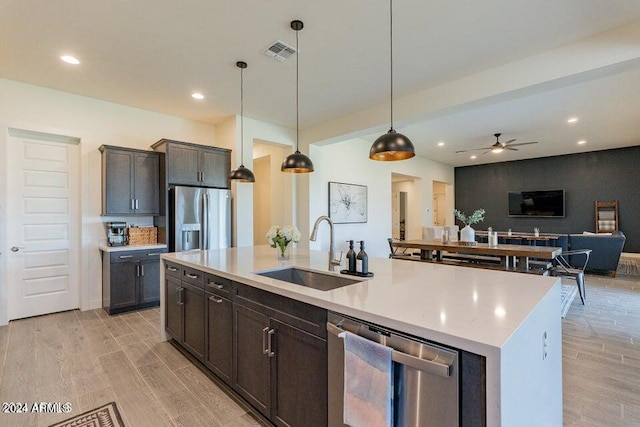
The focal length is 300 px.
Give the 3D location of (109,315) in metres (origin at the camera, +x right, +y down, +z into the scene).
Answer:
(-2.78, 1.35, 3.99)

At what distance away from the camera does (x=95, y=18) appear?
8.48 feet

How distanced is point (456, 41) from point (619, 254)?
618cm

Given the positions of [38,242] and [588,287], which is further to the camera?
[588,287]

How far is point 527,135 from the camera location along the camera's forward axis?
685cm

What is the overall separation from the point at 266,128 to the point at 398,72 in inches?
107

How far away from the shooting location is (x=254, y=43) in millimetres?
2986

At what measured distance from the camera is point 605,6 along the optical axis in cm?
243

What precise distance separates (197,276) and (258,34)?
90.0 inches

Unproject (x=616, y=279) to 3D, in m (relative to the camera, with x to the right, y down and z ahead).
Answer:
(5.94, 1.32, 6.05)

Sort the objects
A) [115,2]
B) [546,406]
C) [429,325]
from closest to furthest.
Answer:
[429,325] → [546,406] → [115,2]

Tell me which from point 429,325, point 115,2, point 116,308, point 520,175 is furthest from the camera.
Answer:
point 520,175

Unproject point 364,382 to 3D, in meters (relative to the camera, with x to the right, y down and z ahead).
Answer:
(0.18, 0.70, 1.25)

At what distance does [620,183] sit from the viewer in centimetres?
834

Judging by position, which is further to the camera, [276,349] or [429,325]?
[276,349]

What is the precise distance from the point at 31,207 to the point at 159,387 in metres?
3.31

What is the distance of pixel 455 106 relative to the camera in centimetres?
378

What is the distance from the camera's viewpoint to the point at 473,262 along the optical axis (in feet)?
18.1

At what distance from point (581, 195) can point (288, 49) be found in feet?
33.0

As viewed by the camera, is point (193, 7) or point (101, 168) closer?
point (193, 7)

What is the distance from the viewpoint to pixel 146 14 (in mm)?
2541

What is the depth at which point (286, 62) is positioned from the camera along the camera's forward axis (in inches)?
132

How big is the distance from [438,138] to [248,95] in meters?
4.68
